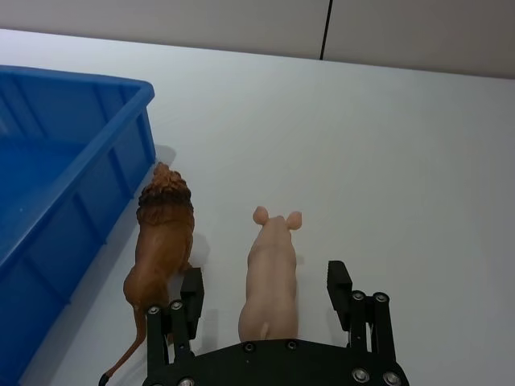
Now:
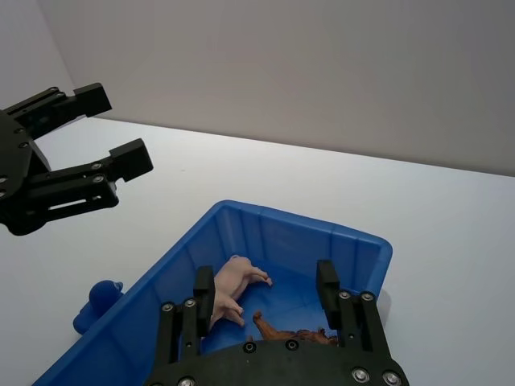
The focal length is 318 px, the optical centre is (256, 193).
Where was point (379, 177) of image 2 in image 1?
[185, 62]
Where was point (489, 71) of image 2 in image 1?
out of view
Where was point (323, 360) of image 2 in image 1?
on the gripper
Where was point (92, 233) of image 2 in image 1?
out of view
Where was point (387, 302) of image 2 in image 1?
[172, 157]
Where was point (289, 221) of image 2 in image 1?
[48, 77]
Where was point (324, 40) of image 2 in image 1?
out of view
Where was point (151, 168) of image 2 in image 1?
out of view
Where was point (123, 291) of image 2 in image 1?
out of view
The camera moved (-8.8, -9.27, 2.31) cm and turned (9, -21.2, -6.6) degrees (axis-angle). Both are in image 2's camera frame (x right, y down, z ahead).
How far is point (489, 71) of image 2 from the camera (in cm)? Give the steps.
Same point in image 1: out of view, so can't triangulate
Depth ≈ 38.0 cm
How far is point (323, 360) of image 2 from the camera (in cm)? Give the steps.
Same point in image 1: it moves with the camera, so can't triangulate
Depth ≈ 10.5 cm
